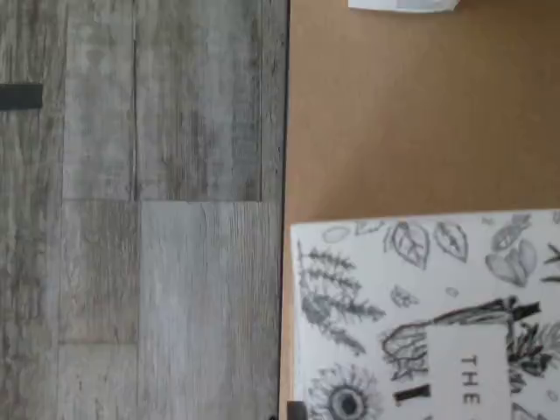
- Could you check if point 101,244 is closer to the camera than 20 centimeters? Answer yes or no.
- no
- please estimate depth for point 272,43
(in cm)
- I'd estimate 36.5 centimeters.
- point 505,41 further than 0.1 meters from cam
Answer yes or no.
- yes
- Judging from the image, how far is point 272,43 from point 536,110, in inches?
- Close to 6.9 inches.
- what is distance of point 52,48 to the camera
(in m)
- Roughly 0.364 meters.
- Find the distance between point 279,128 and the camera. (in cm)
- About 36.2 centimeters from the camera.
